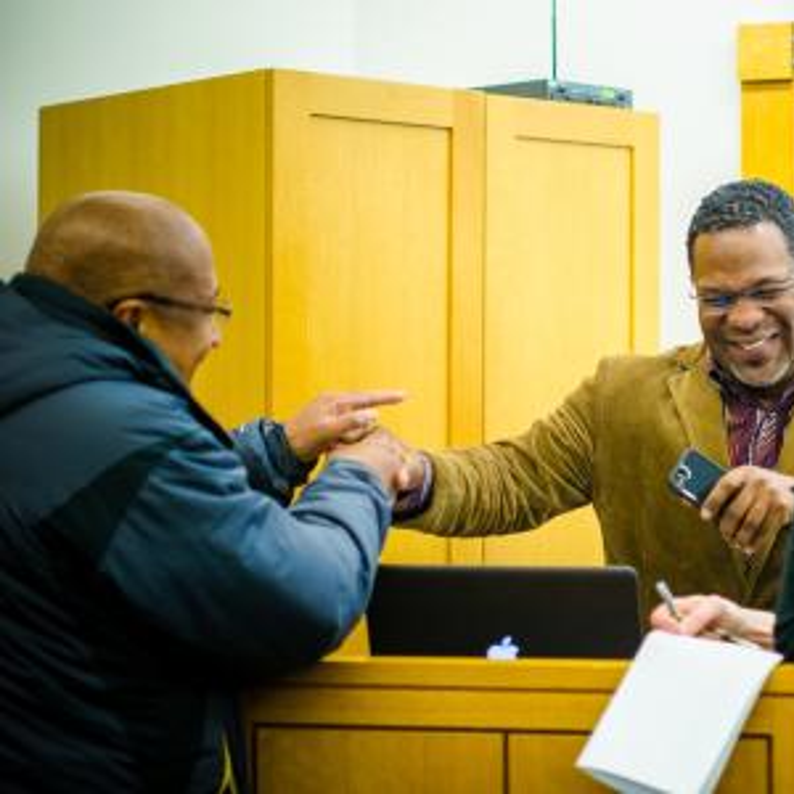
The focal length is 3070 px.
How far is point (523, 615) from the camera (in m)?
2.959
